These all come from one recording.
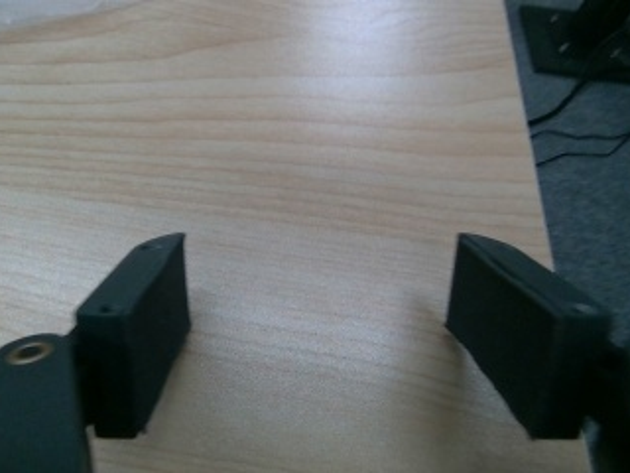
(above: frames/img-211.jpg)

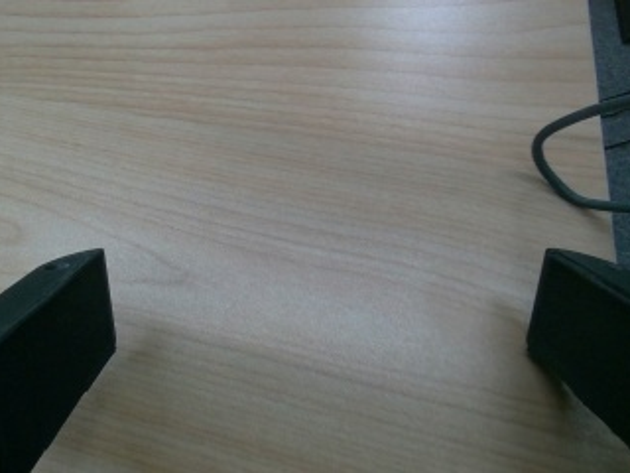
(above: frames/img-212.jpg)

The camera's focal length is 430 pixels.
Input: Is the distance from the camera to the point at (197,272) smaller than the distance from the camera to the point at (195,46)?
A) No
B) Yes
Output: B
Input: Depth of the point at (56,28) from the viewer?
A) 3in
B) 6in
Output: B
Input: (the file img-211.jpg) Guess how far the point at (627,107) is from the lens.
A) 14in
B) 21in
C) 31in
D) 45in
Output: D
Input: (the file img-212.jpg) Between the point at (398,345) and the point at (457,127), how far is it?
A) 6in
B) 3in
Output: B
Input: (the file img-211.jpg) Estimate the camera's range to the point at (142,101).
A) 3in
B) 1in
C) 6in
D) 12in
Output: C
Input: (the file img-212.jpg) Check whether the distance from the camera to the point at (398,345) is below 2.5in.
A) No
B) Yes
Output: A
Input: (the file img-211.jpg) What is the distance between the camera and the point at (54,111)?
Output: 5in
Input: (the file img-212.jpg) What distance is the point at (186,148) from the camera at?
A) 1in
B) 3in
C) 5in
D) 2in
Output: C
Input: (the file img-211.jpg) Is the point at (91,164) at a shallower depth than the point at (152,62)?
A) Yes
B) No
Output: A
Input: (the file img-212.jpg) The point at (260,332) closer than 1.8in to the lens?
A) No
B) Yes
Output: A
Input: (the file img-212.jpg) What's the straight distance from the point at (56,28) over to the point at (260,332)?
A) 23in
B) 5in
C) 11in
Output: B
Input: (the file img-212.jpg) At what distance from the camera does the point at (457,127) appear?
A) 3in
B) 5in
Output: B
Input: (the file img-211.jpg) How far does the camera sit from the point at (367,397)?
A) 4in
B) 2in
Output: A
